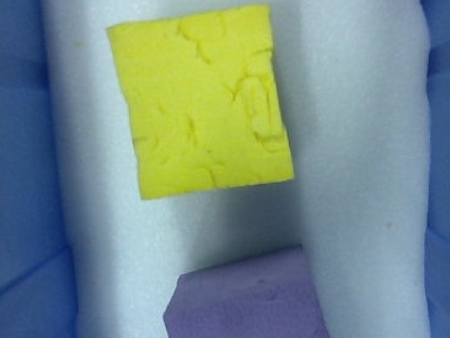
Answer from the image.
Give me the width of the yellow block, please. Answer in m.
0.051 m

